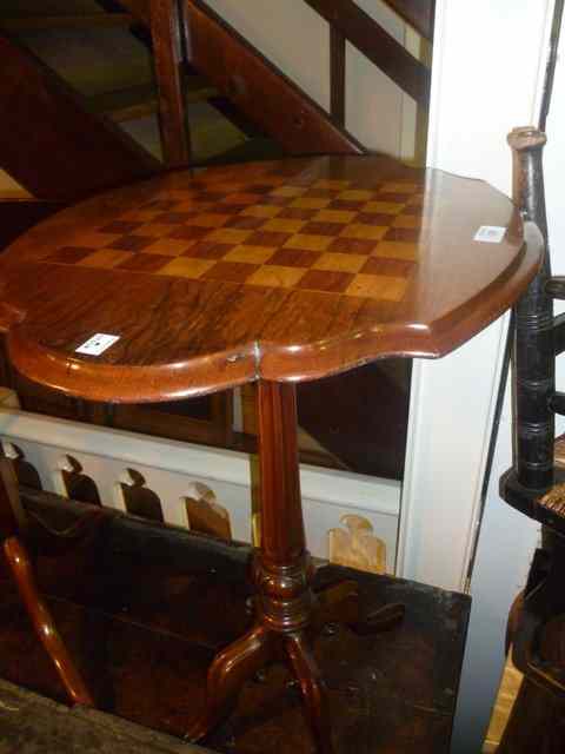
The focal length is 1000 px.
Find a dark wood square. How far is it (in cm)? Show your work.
Position in the image: (231, 271)
Edges: (203, 275), (258, 268)
Size in the image = √((258 - 203)² + (275 - 268)²) = 55 px
Physical size ≈ 4.7 cm
Depth = focal length × physical size / size in the image = 1000 × 4.7 / 55 = 85.5 cm
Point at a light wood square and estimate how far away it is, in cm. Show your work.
Position in the image: (378, 288)
Edges: (350, 285), (405, 289)
Size in the image = √((405 - 350)² + (289 - 285)²) = 55 px
Physical size ≈ 4.4 cm
Depth = focal length × physical size / size in the image = 1000 × 4.4 / 55 = 80.0 cm
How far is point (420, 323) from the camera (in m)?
0.754
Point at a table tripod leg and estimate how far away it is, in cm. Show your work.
Position in the image: (231, 676)
Edges: (191, 740), (263, 627)
Size in the image = √((263 - 191)² + (740 - 627)²) = 134 px
Physical size ≈ 14.1 cm
Depth = focal length × physical size / size in the image = 1000 × 14.1 / 134 = 105.2 cm
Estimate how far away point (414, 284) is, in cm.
80.0
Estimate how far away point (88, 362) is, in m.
0.738
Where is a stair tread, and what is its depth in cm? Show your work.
Position in the image: (92, 58)
Edges: (18, 40), (152, 70)
Size in the image = √((152 - 18)² + (70 - 40)²) = 137 px
Physical size ≈ 24.4 cm
Depth = focal length × physical size / size in the image = 1000 × 24.4 / 137 = 178.1 cm
